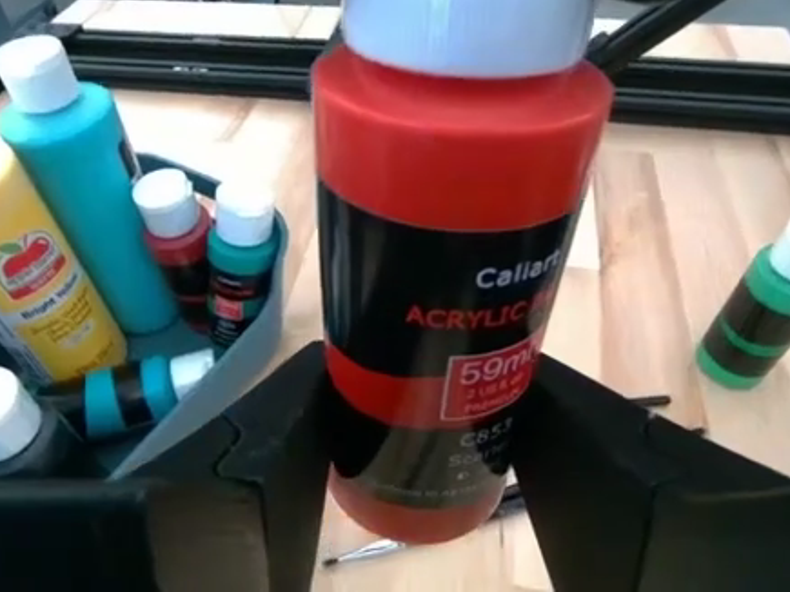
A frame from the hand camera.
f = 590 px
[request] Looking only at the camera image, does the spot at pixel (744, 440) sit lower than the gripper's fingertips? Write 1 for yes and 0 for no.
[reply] 1.
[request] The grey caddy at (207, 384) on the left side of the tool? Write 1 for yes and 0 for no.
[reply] 1
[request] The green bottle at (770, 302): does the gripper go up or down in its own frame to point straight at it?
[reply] It's down in the gripper's frame.
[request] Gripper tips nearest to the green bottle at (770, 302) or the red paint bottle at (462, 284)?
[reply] Looks like the red paint bottle.
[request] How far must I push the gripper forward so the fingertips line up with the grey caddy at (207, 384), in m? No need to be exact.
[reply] 0.13m.
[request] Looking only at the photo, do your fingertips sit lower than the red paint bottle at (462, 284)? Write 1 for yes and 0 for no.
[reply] 1.
